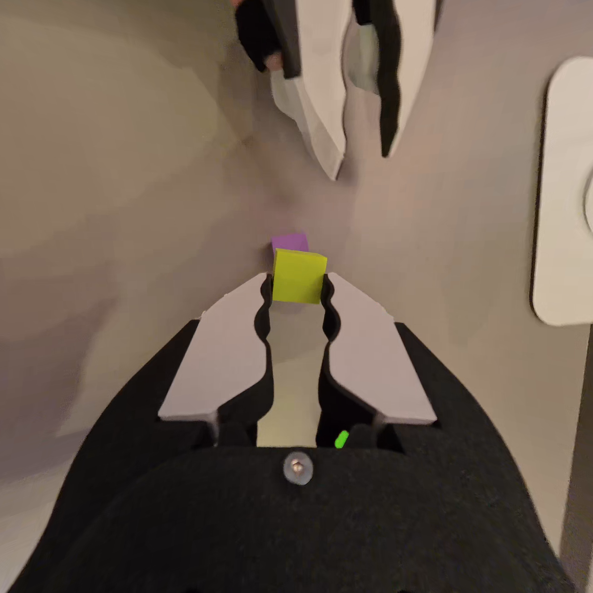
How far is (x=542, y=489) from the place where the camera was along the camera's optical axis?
0.264 meters

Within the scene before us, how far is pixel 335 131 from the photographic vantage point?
133 millimetres

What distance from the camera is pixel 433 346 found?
0.747 ft

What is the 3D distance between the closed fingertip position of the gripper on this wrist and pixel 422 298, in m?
0.136

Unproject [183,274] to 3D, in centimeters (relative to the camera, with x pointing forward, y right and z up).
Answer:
(19.2, -8.7, 1.7)

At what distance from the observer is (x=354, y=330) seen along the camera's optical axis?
8.9 centimetres

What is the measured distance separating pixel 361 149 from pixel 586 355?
0.993ft

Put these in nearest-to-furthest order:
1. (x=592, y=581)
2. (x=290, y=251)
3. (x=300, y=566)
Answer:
1. (x=300, y=566)
2. (x=290, y=251)
3. (x=592, y=581)

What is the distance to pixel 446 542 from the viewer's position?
0.041 m

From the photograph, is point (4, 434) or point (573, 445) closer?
point (4, 434)

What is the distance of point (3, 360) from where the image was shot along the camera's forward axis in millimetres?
181

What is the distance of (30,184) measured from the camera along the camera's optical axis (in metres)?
0.171

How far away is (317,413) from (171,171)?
0.227 meters

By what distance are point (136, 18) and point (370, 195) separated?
0.201 meters

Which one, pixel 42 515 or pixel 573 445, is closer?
pixel 42 515

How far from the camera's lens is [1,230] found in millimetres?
172

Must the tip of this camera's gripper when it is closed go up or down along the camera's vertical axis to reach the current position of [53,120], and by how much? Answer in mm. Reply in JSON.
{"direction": "up", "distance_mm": 109}

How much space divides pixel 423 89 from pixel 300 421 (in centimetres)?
29.3

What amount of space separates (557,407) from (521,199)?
8.39 inches

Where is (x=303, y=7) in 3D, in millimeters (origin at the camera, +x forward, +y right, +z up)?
(100, 3, 116)

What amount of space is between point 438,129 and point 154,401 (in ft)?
0.869

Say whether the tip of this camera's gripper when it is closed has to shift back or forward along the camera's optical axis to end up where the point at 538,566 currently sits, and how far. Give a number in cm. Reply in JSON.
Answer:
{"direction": "back", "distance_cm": 10.2}

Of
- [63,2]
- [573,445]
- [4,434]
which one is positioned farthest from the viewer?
[573,445]

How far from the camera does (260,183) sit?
0.191 meters

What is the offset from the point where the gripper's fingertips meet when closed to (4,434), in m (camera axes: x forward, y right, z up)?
(0.044, -0.220, -0.114)

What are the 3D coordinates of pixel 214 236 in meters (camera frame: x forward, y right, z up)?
(0.191, -0.063, 0.046)
